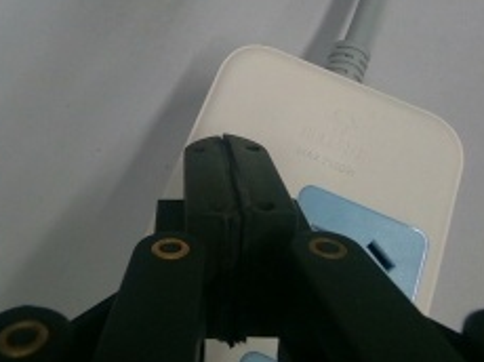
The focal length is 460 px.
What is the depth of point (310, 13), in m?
0.165
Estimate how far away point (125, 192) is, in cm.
14.3
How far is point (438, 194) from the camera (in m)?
0.118
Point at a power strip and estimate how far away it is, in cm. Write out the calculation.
Position in the image: (367, 152)
Edge pixels: (224, 65), (447, 226)
Apparent size = sqrt((447 - 224)^2 + (226 - 65)^2) = 275 px
Actual size: about 7.1 cm
Depth = focal length * actual size / apparent size = 460 * 7.1 / 275 = 11.9 cm
